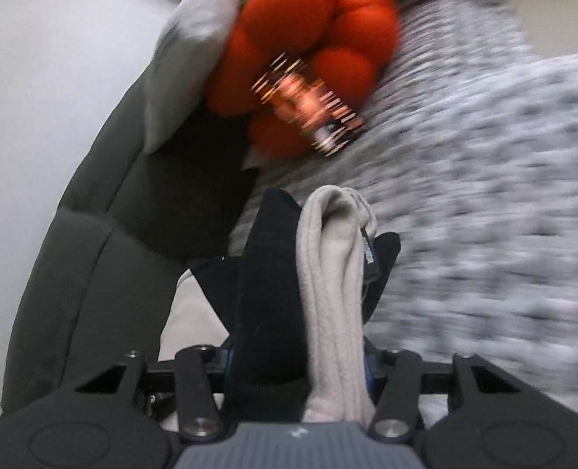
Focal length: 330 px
Q: So how far is the spot at (358, 152) from the spot at (458, 36)? Use millimetres. No need to be exact.
A: 245mm
Q: So how far is the spot at (536, 369) from the spot at (57, 371)? Use millimetres. No need to be exact.
A: 728mm
Q: So how far is the spot at (416, 60) from the spot at (159, 81)? Use millimetres. No need to be exact.
A: 399mm
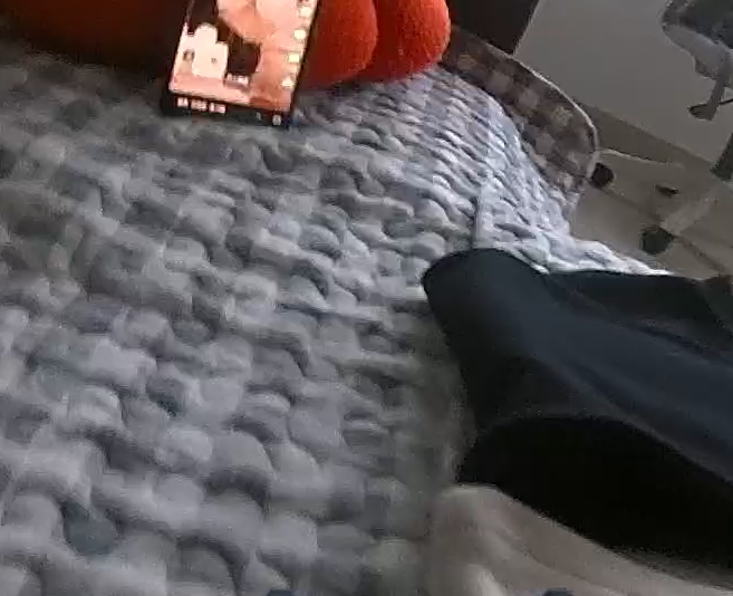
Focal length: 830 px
Q: So how far is the spot at (30, 388) from the spot at (51, 284)? Use millimetres. No need to be exact.
A: 57mm
Q: So how far is the spot at (356, 117) from the spot at (114, 230)? Use millimetres. No need to be exact.
A: 236mm
Q: So how far is the spot at (75, 580) from the spot at (30, 316)? Use millimetres. No need to be exact.
A: 110mm
